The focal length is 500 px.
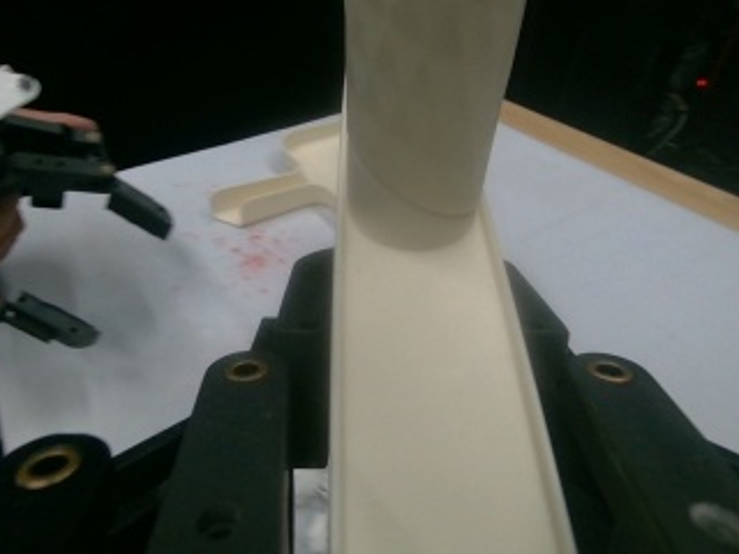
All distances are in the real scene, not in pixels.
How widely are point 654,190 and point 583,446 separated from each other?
0.48 m

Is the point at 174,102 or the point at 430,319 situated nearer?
the point at 430,319

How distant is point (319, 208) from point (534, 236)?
0.554 ft

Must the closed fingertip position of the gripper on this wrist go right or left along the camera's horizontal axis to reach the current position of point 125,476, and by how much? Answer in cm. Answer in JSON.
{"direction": "left", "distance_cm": 3.8}

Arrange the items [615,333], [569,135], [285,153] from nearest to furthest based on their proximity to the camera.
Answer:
[615,333]
[285,153]
[569,135]

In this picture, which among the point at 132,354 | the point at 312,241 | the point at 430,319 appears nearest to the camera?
the point at 430,319

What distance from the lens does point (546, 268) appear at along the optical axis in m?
0.36

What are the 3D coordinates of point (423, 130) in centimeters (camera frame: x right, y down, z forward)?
(0.9, -2.4, 8.1)

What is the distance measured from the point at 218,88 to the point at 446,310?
0.86m

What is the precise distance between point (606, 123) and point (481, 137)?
168.9cm

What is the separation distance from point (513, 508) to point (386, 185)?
0.183ft

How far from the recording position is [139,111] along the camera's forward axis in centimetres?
77.7

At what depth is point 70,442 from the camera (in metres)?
0.06

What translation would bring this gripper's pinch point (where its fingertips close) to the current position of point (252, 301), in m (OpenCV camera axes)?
(-0.082, 0.009, 0.209)

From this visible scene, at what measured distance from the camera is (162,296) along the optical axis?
0.32 metres

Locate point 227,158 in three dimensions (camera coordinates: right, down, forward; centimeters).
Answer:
(-13.4, -11.2, 47.0)

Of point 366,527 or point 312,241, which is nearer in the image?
point 366,527

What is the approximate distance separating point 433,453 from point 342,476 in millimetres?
12

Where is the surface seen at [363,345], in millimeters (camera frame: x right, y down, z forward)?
(-1, 11, 79)

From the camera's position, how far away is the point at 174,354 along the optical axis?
287 millimetres

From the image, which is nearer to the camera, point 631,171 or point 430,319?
point 430,319

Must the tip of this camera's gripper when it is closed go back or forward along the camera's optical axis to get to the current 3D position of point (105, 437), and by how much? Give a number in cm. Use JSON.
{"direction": "forward", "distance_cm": 13.3}

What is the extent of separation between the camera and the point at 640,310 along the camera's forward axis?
1.069 ft

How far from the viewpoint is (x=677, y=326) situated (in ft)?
1.04

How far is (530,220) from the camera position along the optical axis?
401 millimetres

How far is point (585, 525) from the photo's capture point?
6.4cm

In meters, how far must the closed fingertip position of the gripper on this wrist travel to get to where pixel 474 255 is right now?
0.03
